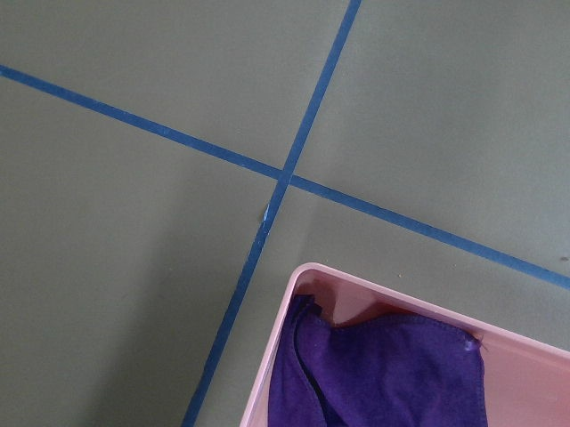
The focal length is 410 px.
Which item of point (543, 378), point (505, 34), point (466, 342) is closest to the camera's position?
point (466, 342)

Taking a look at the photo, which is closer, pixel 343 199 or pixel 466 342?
pixel 466 342

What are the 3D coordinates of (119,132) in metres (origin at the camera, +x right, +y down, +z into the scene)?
(-0.155, -0.075, 0.383)

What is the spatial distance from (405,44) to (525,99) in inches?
4.94

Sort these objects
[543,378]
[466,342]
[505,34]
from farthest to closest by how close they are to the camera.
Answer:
[505,34]
[543,378]
[466,342]

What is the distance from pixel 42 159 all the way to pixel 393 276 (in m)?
0.337

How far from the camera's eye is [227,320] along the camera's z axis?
14.23 inches

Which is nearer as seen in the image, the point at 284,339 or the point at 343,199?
the point at 284,339

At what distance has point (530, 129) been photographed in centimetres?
38.8

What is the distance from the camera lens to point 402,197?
1.238 ft

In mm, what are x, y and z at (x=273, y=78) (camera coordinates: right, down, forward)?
(-12, -127, 391)

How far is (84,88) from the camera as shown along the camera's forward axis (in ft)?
1.274

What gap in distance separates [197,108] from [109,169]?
3.89 inches

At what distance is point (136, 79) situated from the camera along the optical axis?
390 millimetres

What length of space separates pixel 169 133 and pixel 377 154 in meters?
0.194

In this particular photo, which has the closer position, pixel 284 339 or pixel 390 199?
pixel 284 339

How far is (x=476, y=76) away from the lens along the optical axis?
15.51 inches

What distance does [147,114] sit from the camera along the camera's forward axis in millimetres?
385

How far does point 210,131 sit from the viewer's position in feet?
1.259

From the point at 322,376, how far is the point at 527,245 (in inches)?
8.72

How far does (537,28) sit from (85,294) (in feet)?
1.622

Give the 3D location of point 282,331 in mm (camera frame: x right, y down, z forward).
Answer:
(-3, 98, 338)

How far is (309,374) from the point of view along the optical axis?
1.066 feet
